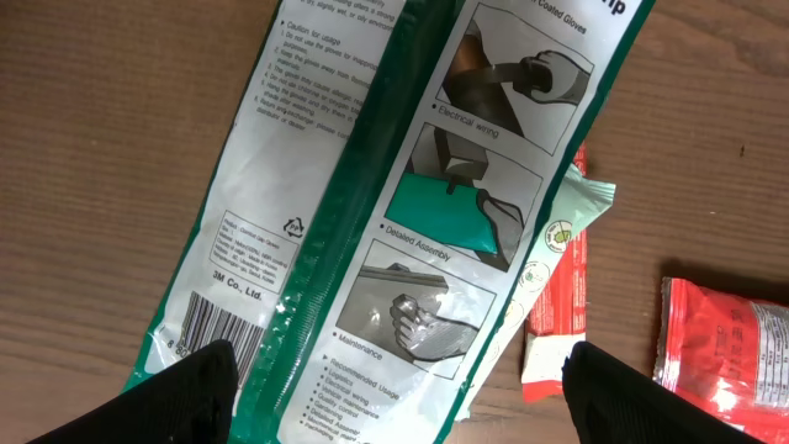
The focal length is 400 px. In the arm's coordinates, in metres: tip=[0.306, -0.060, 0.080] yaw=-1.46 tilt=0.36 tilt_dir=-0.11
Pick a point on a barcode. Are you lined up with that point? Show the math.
Barcode: at (212, 324)
Where the gripper would land: (382, 295)
Offset right in the image ≈ -0.069 m
Offset up in the image ≈ -0.016 m
Image right, in the arm's axes = (cos(yaw), sin(yaw)) = (cos(-1.46), sin(-1.46)) = (0.111, -0.994)
Image up, in the arm's axes = (-sin(yaw), cos(yaw)) = (0.994, 0.111)
Move = offset right × image right + offset up × image up = -0.069 × (0.111, -0.994) + (-0.016) × (0.994, 0.111) = (-0.024, 0.067) m
New position = tip + move = (0.306, -0.060) + (-0.024, 0.067) = (0.282, 0.007) m
Length of the move = √((-0.024)² + 0.067²) = 0.071 m
Lined up (within 0.02 m)? 0.071 ≥ 0.02, so no
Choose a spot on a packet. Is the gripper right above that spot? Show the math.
Packet: at (311, 242)
Where the gripper would land: (382, 295)
Offset right in the image ≈ -0.027 m
Offset up in the image ≈ 0.019 m
Image right, in the arm's axes = (cos(yaw), sin(yaw)) = (cos(-1.46), sin(-1.46)) = (0.111, -0.994)
Image up, in the arm's axes = (-sin(yaw), cos(yaw)) = (0.994, 0.111)
Move = offset right × image right + offset up × image up = -0.027 × (0.111, -0.994) + 0.019 × (0.994, 0.111) = (0.016, 0.029) m
New position = tip + move = (0.306, -0.060) + (0.016, 0.029) = (0.322, -0.031) m
Length of the move = √(0.016² + 0.029²) = 0.033 m
Lined up (within 0.02 m)? 0.033 ≥ 0.02, so no
